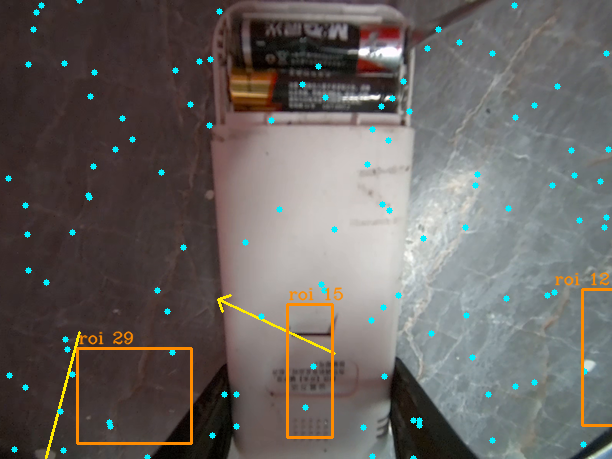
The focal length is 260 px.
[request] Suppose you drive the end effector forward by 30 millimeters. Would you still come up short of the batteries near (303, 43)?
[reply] Nope
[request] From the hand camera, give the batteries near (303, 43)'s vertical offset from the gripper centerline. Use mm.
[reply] 97 up
